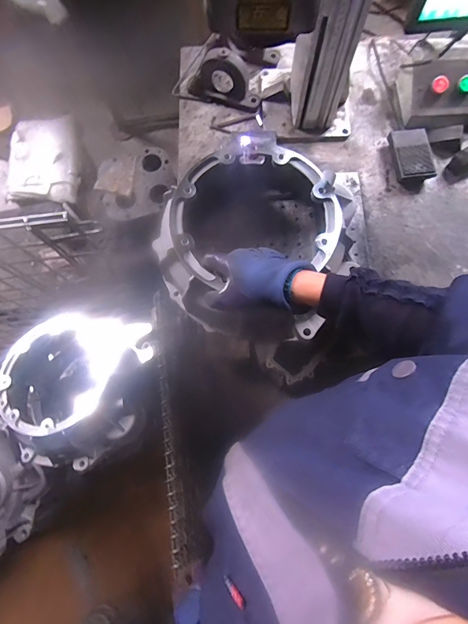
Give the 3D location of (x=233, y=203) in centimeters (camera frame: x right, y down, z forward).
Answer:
(-0.2, -20.1, 64.3)

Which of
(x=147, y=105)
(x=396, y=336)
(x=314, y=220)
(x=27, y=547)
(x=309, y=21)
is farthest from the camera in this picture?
(x=147, y=105)

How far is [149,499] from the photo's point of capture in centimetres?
100.8

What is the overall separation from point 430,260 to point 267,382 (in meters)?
0.773

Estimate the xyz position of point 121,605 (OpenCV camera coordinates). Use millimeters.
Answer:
(-314, 823, 978)

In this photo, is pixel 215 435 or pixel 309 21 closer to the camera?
pixel 309 21

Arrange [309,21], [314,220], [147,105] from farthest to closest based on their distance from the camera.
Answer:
1. [147,105]
2. [314,220]
3. [309,21]

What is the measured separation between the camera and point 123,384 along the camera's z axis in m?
0.715

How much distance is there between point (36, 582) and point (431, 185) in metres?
1.426

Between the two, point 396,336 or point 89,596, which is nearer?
point 396,336

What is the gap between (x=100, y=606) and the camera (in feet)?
3.192

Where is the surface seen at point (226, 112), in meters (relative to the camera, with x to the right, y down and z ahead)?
(-0.015, -0.400, 0.699)

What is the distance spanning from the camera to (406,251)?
63.5 centimetres

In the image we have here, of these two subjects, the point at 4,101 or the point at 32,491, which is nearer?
the point at 32,491

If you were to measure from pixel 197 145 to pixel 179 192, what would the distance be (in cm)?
23.9

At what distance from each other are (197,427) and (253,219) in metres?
0.673

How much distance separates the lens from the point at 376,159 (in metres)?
0.671

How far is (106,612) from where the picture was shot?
0.965 meters

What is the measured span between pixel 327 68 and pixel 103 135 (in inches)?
54.49

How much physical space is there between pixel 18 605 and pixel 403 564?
4.314 ft

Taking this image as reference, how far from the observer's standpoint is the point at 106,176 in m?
1.018

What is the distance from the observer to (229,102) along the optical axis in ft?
2.309

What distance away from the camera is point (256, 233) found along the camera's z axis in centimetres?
63.1
